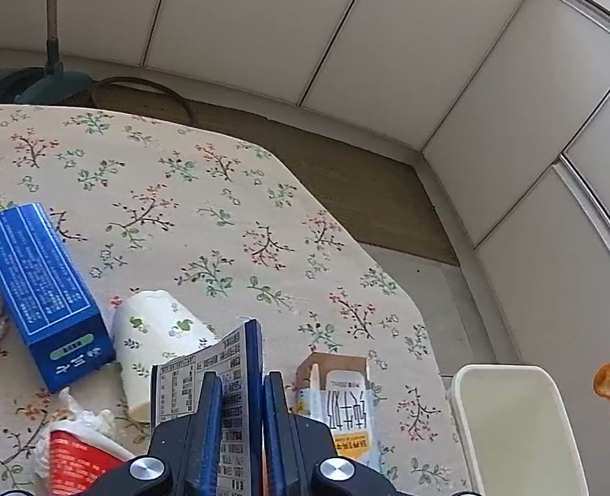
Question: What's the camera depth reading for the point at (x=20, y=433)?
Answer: ~21.1 cm

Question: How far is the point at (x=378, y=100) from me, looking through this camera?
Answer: ~109.1 cm

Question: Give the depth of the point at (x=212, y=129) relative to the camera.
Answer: ~98.8 cm

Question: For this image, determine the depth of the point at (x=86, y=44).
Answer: ~81.7 cm

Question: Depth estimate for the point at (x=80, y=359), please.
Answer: ~24.6 cm

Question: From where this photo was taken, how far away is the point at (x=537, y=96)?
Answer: ~85.5 cm

